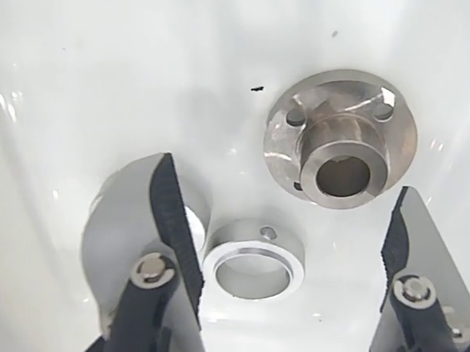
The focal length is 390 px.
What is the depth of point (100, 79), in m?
0.13
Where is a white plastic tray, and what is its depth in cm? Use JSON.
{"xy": [26, 6], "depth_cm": 11.6}
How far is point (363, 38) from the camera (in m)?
0.12
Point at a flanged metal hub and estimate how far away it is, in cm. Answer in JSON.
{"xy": [340, 138], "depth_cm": 12.3}
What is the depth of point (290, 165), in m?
0.14
